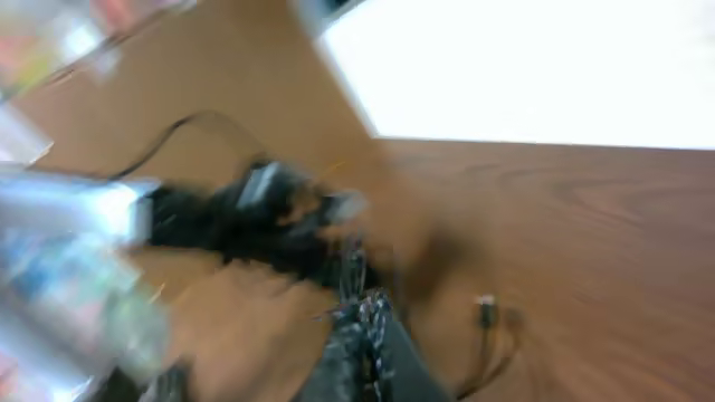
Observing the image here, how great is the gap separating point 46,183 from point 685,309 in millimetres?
594

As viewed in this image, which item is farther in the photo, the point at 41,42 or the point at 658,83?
the point at 41,42

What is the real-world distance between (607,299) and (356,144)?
876mm

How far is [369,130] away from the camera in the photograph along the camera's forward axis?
3.794ft

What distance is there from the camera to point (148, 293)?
39.37 inches

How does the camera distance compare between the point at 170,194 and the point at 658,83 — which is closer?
the point at 170,194

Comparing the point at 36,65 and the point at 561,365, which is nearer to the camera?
the point at 561,365

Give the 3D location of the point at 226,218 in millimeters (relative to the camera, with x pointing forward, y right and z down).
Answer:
(382, -135, 20)

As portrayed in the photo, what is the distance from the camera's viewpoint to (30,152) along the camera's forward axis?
2.719 feet

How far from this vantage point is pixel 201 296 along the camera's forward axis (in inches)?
36.31

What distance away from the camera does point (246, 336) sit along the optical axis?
662 mm

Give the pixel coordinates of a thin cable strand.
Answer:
(358, 268)

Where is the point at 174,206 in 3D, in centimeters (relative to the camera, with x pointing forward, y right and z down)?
(36.6, -18.2, 0.7)

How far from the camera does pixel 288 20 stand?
3.227 ft

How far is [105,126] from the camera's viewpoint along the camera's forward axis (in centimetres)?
87.4

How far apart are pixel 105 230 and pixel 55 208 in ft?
0.15

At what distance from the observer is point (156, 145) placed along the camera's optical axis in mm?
926

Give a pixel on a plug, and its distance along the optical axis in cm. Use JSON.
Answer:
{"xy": [485, 307], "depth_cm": 43.0}

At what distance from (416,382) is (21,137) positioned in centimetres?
109.3
